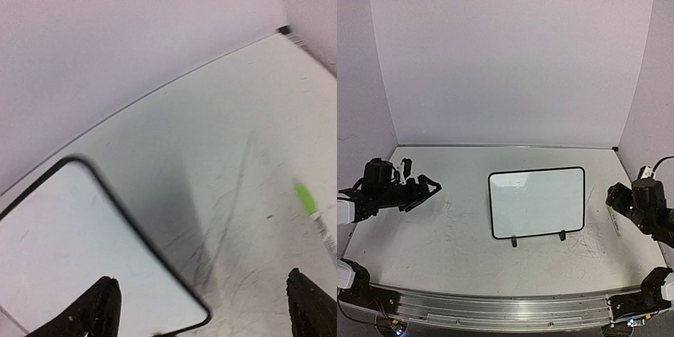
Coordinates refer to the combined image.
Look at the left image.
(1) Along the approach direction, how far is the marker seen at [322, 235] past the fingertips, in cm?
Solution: About 12.1 centimetres along the axis.
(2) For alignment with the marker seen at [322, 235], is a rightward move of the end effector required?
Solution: Yes.
